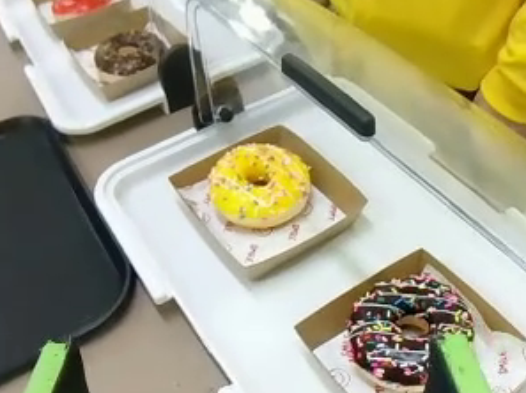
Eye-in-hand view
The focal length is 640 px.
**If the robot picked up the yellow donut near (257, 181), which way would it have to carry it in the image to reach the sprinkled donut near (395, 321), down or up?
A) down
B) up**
A

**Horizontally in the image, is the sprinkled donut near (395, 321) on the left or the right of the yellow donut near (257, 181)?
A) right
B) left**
A

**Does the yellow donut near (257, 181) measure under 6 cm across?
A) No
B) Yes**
A

